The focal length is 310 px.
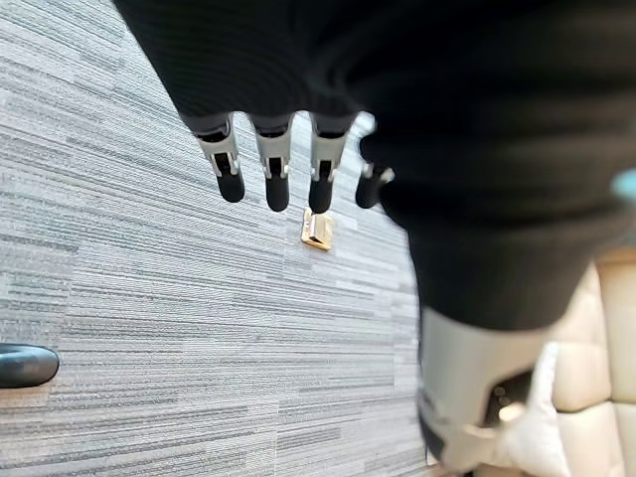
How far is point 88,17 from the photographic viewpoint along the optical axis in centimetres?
57.6

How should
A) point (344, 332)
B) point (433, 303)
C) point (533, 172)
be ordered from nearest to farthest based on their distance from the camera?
point (533, 172) < point (433, 303) < point (344, 332)

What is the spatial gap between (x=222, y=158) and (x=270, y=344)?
645 mm

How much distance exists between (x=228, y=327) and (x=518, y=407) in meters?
0.667

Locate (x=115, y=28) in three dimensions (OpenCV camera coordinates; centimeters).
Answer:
(-41.0, -45.0, 60.6)

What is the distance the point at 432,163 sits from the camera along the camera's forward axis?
56 millimetres

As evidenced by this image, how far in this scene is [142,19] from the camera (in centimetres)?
6.5

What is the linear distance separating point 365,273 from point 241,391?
486 millimetres

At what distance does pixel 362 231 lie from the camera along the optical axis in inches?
38.69

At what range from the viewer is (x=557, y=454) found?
0.955 meters

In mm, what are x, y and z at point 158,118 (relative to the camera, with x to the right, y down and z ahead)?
(-341, -284, 638)

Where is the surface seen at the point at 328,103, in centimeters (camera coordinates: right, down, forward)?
(0.1, -4.4, 9.0)

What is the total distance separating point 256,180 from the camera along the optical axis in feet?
2.516

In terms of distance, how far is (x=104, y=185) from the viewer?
0.567 meters

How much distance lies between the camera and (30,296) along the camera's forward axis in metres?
0.480

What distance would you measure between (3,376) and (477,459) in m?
0.569

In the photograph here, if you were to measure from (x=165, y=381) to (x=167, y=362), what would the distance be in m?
0.034

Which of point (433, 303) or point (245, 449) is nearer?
point (433, 303)

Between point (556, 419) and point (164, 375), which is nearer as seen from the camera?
point (164, 375)

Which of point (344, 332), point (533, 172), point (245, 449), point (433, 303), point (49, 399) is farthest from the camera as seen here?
point (344, 332)

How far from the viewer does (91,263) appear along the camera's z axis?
0.535 metres

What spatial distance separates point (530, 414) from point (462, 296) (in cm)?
120.5
